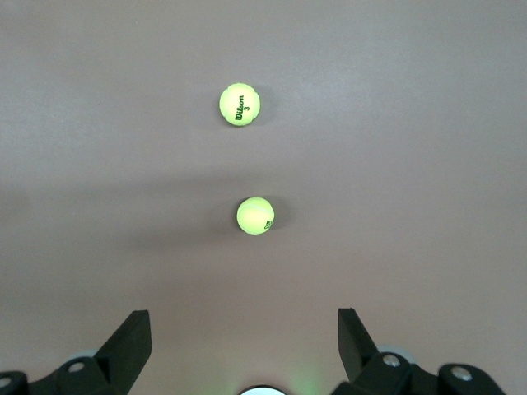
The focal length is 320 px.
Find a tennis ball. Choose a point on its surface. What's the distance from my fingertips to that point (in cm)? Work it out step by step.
Where the fingertips would meet: pixel (244, 314), depth ~ 16.4 cm
Tennis ball: pixel (239, 99), depth ~ 51.6 cm
Forward = object depth - fingertip depth = 51.6 - 16.4 = 35.2 cm
Right of the fingertips ~ -3.2 cm
Down from the fingertips ~ -22.1 cm
Straight-line distance = sqrt(forward**2 + right**2 + down**2) = sqrt(35.2**2 + (-3.2)**2 + (-22.1)**2) = 41.7 cm
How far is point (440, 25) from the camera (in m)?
0.537
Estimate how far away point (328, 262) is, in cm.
63.7
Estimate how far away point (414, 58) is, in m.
0.550
